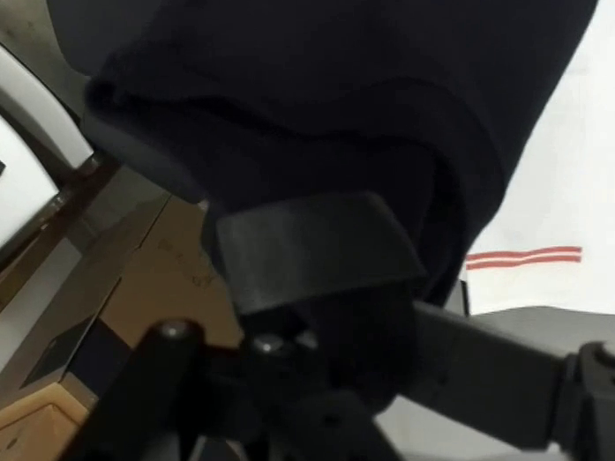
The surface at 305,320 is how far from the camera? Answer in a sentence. The estimated depth of the surface at 305,320 from the camera is 0.147m.
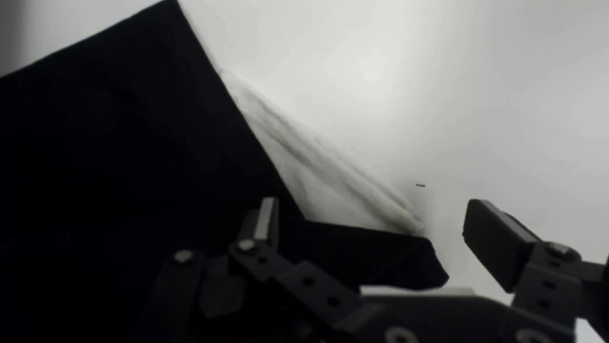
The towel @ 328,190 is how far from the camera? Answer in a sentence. The estimated depth of the towel @ 328,190 from the camera is 0.202m.
